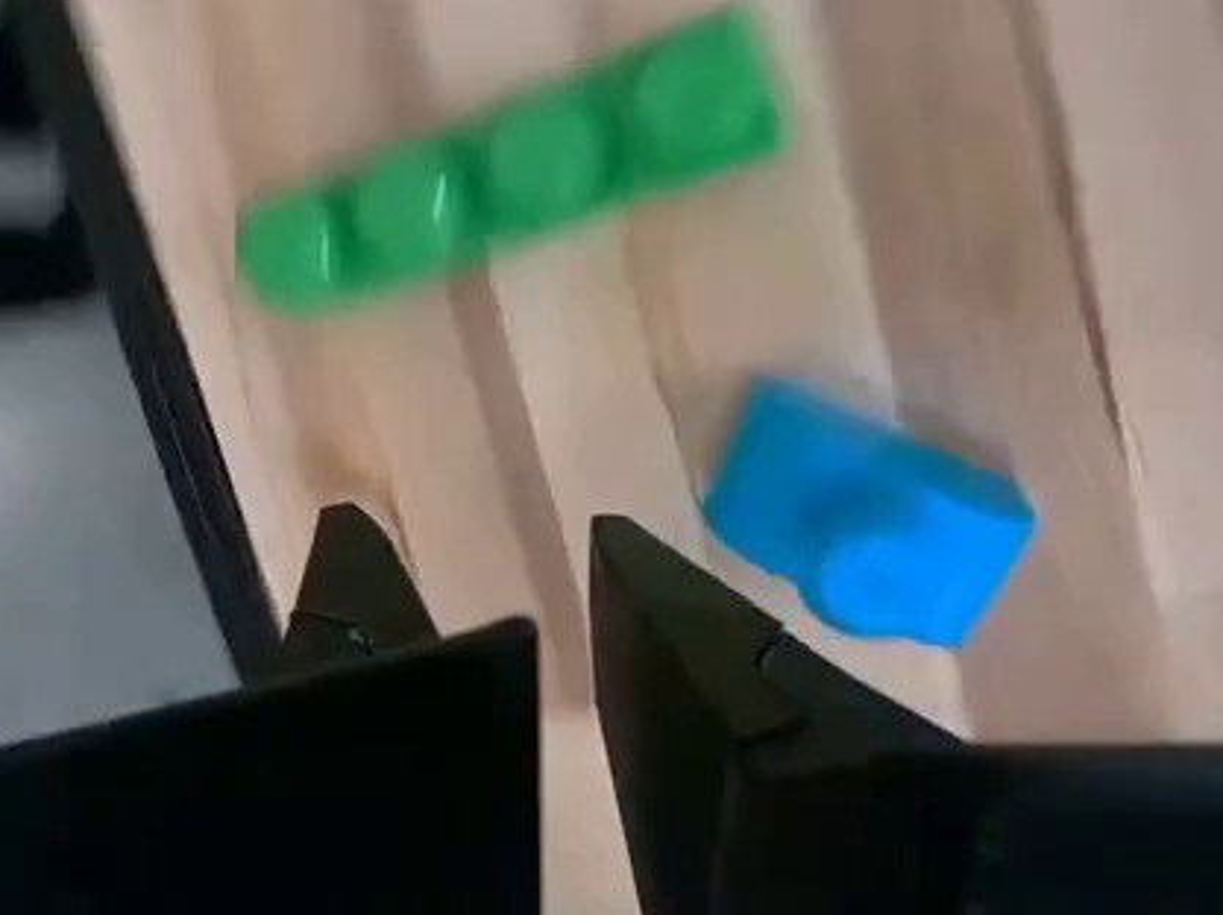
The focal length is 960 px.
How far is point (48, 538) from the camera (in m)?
1.35
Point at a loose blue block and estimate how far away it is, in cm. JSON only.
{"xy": [863, 511], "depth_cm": 19.0}
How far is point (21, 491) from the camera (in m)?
1.34
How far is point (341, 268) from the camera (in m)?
0.22
